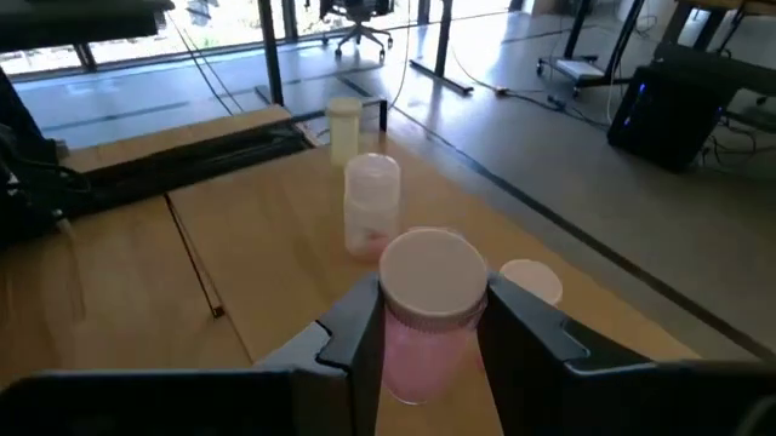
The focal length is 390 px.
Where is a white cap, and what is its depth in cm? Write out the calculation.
Location: (526, 273)
Edge pixels: (510, 262), (562, 293)
Span in the image = sqrt((562 - 510)^2 + (293 - 262)^2) = 61 px
True span ≈ 2.4 cm
Depth = focal length * true span / span in the image = 390 * 2.4 / 61 = 15.3 cm
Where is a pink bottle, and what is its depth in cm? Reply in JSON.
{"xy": [432, 264], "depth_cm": 9.4}
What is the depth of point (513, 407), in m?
0.076
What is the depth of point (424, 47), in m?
3.674
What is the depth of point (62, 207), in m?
0.461
